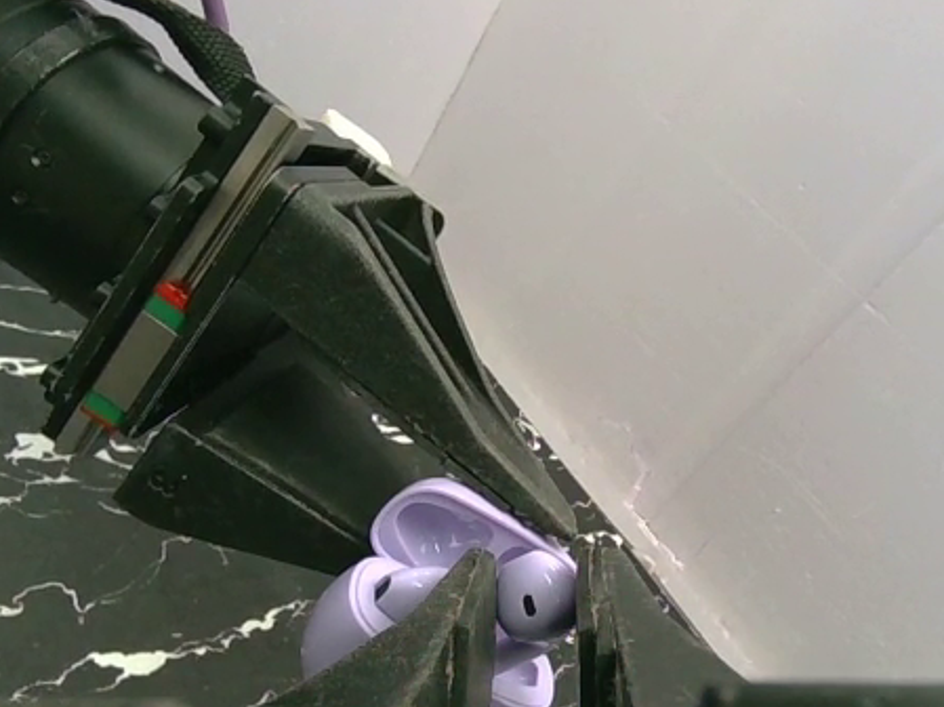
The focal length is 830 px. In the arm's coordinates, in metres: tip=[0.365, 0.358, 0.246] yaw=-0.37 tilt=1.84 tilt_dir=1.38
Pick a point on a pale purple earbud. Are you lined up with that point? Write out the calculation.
Pale purple earbud: at (535, 590)
Going straight down, the gripper lands at: (535, 566)
Gap right in the picture ≈ 0.001 m
Gap up in the picture ≈ -0.004 m
Picture right, in the arm's axes = (cos(yaw), sin(yaw)) = (cos(-0.37), sin(-0.37)) = (0.932, -0.362)
Picture up, in the arm's axes = (-sin(yaw), cos(yaw)) = (0.362, 0.932)
Move = gap right × picture right + gap up × picture up = 0.001 × (0.932, -0.362) + (-0.004) × (0.362, 0.932) = (-0.001, -0.004) m
New position = tip + move = (0.365, 0.358) + (-0.001, -0.004) = (0.364, 0.354) m
Length of the move = √((-0.001)² + (-0.004)²) = 0.004 m
Lined up (within 0.02 m)? 0.004 < 0.02, so yes
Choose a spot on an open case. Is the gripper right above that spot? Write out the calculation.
Open case: at (341, 621)
Going straight down, the gripper lands at: (535, 566)
Gap right in the picture ≈ -0.026 m
Gap up in the picture ≈ -0.009 m
Picture right, in the arm's axes = (cos(yaw), sin(yaw)) = (cos(-0.37), sin(-0.37)) = (0.932, -0.362)
Picture up, in the arm's axes = (-sin(yaw), cos(yaw)) = (0.362, 0.932)
Move = gap right × picture right + gap up × picture up = -0.026 × (0.932, -0.362) + (-0.009) × (0.362, 0.932) = (-0.027, 0.001) m
New position = tip + move = (0.365, 0.358) + (-0.027, 0.001) = (0.338, 0.359) m
Length of the move = √((-0.027)² + 0.001²) = 0.027 m
Lined up (within 0.02 m)? 0.027 ≥ 0.02, so no
